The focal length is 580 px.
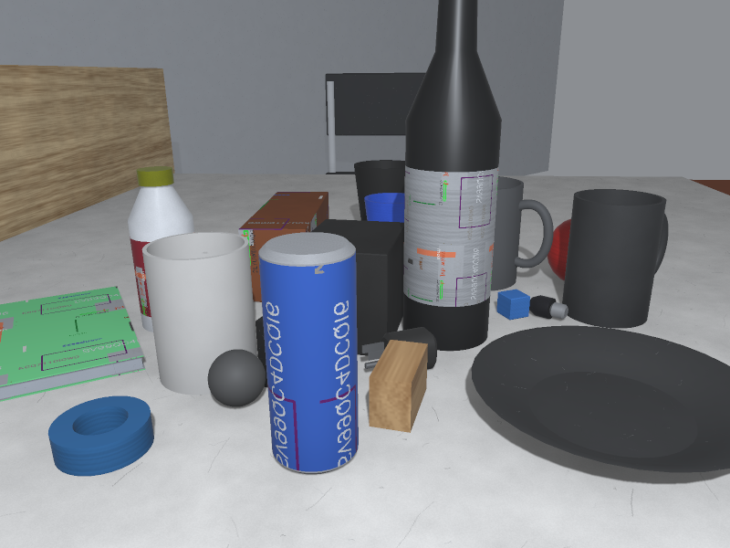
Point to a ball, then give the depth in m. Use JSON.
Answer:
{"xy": [236, 377], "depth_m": 0.390}

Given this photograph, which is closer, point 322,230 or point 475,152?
point 475,152

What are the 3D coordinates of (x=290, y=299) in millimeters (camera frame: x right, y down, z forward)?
(-38, 13, 301)

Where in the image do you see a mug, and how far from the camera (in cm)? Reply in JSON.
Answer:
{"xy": [613, 256], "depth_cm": 51.1}

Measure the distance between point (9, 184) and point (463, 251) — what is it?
0.715 meters

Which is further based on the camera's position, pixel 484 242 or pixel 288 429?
pixel 484 242

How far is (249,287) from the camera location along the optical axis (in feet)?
1.428

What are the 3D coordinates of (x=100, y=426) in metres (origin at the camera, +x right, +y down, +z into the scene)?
(-0.172, 0.100, 0.379)

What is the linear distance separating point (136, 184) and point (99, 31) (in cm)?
171.1

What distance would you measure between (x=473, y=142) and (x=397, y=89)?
198.6 centimetres

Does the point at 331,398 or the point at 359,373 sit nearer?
the point at 331,398

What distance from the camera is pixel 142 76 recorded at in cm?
124.1

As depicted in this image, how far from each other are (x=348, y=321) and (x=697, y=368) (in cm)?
27.3

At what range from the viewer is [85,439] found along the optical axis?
1.123 ft

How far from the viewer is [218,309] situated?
0.411m

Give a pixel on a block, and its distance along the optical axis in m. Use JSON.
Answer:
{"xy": [398, 385], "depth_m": 0.370}

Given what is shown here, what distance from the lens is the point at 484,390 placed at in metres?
0.385

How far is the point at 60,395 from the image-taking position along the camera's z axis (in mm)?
428

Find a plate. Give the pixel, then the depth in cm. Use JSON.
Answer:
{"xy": [610, 396], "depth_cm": 41.1}

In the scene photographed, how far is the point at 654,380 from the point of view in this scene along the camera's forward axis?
42.8cm

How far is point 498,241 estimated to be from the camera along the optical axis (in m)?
0.608
